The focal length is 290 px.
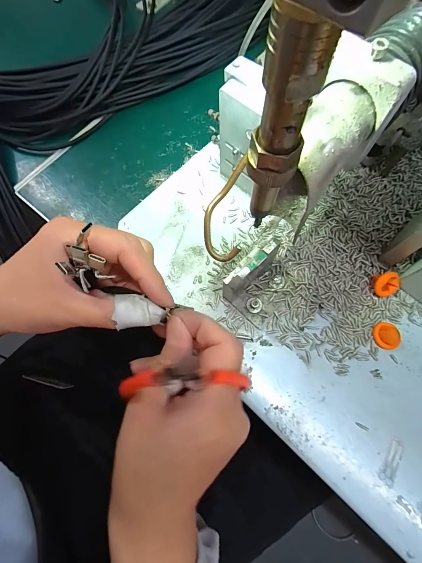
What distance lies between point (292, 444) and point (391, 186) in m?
0.23

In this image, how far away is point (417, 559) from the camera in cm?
17.7

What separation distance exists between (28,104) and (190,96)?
169mm

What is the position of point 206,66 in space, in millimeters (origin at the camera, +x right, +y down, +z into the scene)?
(-5, -243, 327)

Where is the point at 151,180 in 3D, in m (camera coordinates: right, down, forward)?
(-0.060, -0.101, 0.290)

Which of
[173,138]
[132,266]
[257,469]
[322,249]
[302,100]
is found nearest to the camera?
[302,100]

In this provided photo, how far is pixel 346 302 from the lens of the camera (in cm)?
22.9

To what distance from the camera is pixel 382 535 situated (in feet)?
0.60

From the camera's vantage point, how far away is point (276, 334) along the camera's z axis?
0.22 m

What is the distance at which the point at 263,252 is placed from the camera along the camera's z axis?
20.0 cm

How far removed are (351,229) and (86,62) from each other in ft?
1.03

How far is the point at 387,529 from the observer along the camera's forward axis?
0.601ft

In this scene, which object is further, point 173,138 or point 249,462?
point 249,462

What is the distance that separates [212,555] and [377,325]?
0.19 meters

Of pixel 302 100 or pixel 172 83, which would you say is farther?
pixel 172 83

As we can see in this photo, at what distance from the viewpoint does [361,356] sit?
0.712 feet

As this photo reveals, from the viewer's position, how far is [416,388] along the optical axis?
20.9 cm

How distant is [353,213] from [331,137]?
143mm

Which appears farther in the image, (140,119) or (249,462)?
(249,462)

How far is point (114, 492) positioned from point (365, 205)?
0.28 metres

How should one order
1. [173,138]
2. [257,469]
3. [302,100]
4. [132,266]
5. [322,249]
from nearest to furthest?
1. [302,100]
2. [132,266]
3. [322,249]
4. [173,138]
5. [257,469]

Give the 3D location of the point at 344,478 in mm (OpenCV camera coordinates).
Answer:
(89, 131, 192)

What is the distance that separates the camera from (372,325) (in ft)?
0.73
